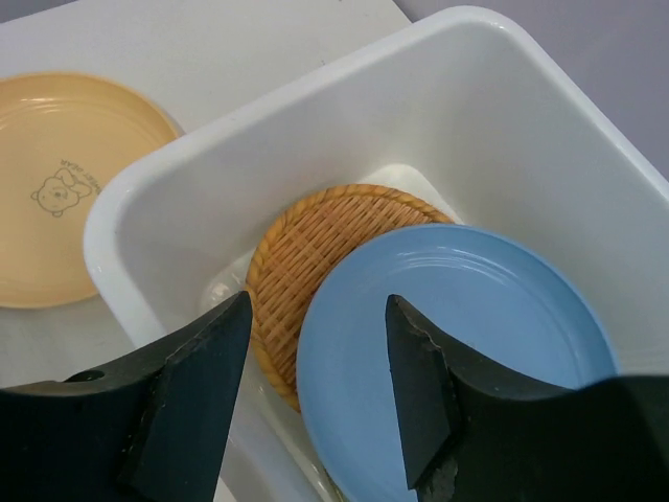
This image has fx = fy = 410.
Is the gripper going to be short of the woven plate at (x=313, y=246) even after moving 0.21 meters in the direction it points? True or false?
False.
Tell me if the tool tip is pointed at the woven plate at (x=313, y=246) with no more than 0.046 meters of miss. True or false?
False.
